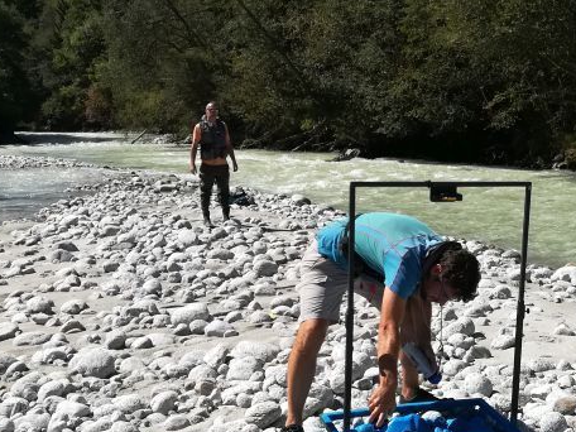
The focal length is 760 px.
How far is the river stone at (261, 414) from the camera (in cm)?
454.9
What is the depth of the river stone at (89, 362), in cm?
574.6
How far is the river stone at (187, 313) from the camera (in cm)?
713.5
